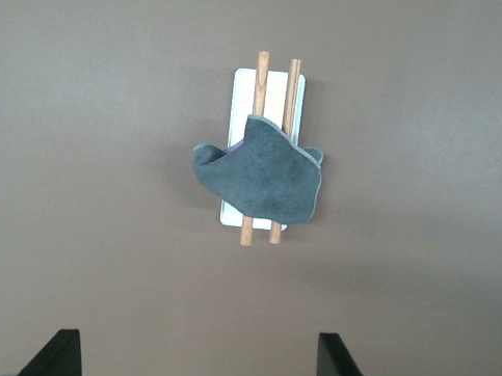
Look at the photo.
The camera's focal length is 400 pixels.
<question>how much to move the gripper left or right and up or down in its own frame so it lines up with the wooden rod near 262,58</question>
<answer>5.4 centimetres right / 20.8 centimetres up</answer>
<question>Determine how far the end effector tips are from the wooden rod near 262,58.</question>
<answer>40.3 centimetres</answer>
